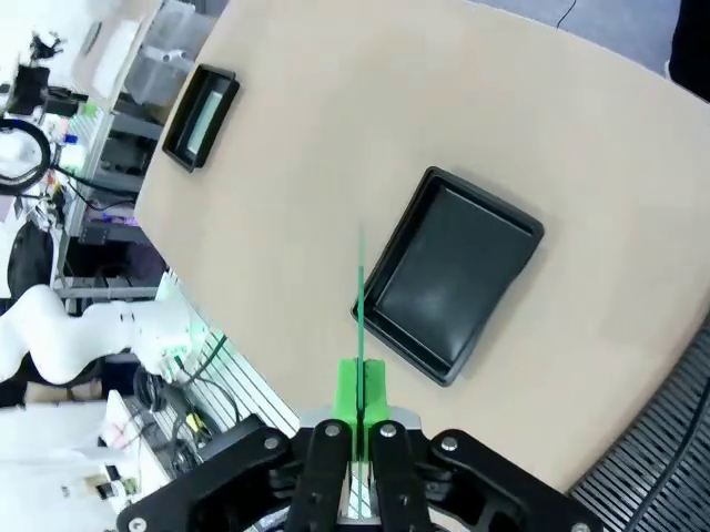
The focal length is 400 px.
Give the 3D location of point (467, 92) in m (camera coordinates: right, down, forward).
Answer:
(0.130, -0.210, 0.410)

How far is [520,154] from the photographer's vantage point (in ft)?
1.24

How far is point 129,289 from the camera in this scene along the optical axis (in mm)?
2024

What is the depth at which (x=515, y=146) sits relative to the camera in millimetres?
382

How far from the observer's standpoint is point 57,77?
205.3 centimetres

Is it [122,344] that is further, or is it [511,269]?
[122,344]

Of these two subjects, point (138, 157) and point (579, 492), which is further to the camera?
point (138, 157)

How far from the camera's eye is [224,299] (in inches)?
24.22

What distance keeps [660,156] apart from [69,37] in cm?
334.0

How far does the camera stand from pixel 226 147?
2.067ft

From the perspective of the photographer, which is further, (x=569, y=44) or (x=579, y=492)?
(x=569, y=44)

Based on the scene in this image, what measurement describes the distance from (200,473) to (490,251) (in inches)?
14.43

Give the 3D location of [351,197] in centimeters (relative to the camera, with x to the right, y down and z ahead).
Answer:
(-0.4, -9.7, 49.2)

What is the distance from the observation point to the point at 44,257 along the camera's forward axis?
1.44 metres

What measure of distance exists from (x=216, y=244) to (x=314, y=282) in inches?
8.55

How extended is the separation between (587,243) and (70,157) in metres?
1.88

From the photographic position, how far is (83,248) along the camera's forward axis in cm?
215.8

